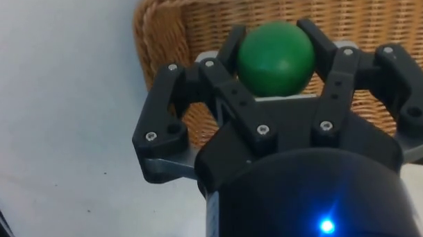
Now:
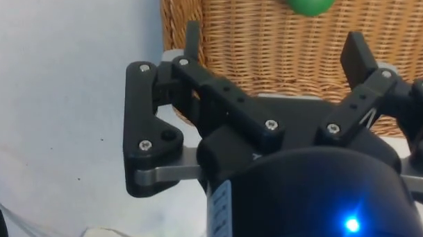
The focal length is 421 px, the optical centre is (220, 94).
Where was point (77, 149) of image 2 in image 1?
[80, 184]
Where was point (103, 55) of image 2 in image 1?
[92, 94]
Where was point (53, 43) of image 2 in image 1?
[38, 86]
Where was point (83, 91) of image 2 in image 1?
[77, 130]
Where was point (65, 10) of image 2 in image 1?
[45, 54]
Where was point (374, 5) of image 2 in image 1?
[376, 21]
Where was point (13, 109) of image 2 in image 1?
[10, 152]
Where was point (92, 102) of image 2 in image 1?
[88, 140]
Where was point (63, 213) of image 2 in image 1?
out of view
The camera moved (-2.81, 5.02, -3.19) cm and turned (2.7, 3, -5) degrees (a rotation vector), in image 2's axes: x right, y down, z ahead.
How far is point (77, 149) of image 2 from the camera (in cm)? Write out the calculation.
Match in image 1: (80, 184)
Lens distortion: small
With the camera's turn undone = (80, 184) rotated by (-2.7, -3, 5) degrees = (45, 193)
Disparity in y = 193 - 149 = 44 px
Pixels from centre = 193 - 94 = 99 px
Depth = (focal length * move down - pixels from centre * move ahead) / disparity = (421 * 5.02 - 99 * (-3.19)) / 44 = (2113.42 - (-315.81)) / 44 = 2429.23 / 44 = 55.2 cm
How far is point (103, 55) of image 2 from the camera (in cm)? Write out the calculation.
Match in image 1: (92, 94)
Lens distortion: small
With the camera's turn undone = (92, 94) rotated by (-2.7, -3, 5) degrees = (67, 102)
Disparity in y = 102 - 55 = 47 px
Pixels from centre = 102 - 94 = 8 px
Depth = (focal length * move down - pixels from centre * move ahead) / disparity = (421 * 5.02 - 8 * (-3.19)) / 47 = (2113.42 - (-25.52)) / 47 = 2138.94 / 47 = 45.5 cm
